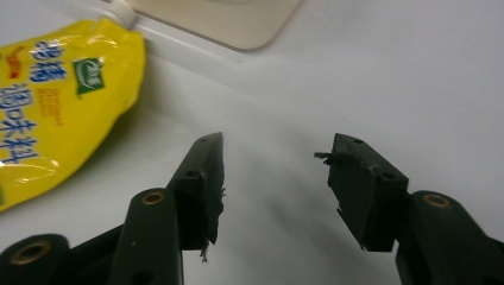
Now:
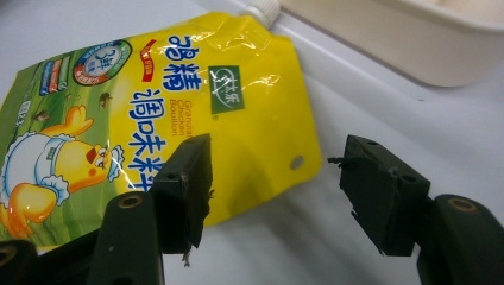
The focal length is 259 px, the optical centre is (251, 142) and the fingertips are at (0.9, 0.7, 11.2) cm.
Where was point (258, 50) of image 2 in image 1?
[115, 44]
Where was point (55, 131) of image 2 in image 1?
out of view
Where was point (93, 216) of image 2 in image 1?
out of view
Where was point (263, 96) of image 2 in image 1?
[120, 76]
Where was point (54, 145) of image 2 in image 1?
out of view
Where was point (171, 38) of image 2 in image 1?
[39, 43]
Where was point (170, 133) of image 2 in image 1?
[39, 116]
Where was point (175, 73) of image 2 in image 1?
[41, 69]
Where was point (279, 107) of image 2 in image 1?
[134, 82]
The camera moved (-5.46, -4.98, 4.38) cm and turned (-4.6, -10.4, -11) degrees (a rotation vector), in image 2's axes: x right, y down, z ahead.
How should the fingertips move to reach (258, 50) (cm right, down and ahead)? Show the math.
Same point in image 1: (115, 44)
Lens distortion: small
Corrected for the turn = (115, 44) rotated by (4.6, 10.4, 11) degrees = (188, 8)
Parallax in x = 188 - 258 = -70 px
Pixels from centre = 188 - 251 = -63 px
Depth = (focal length * move right - pixels from centre * move ahead) / parallax = (259 * (-5.46) - (-63) * 4.38) / (-70) = (-1414.14 - (-275.94)) / (-70) = -1138.2 / (-70) = 16.3 cm
Right of the camera = (x - centre x) * depth / focal length = (258 - 251) * 16.3 / 259 = 0.4 cm
Down from the camera = (y - centre y) * depth / focal length = (50 - 142) * 16.3 / 259 = -5.8 cm
From the fingertips = (right, down, depth) - fingertips = (0.4, -5.8, 16.3) - (0.9, 0.7, 11.2) = (-0.5, -6.5, 5.1) cm
Between the fingers? no
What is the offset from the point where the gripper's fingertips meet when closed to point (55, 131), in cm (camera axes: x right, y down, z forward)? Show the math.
Same point in image 1: out of view, so can't triangulate
Depth by eye ≈ 14.9 cm
Right of the camera = (x - centre x) * depth / focal length = (55 - 251) * 14.9 / 259 = -11.3 cm
Down from the camera = (y - centre y) * depth / focal length = (131 - 142) * 14.9 / 259 = -0.6 cm
From the fingertips = (right, down, depth) - fingertips = (-11.3, -0.6, 14.9) - (0.9, 0.7, 11.2) = (-12.2, -1.3, 3.7) cm
Between the fingers? no
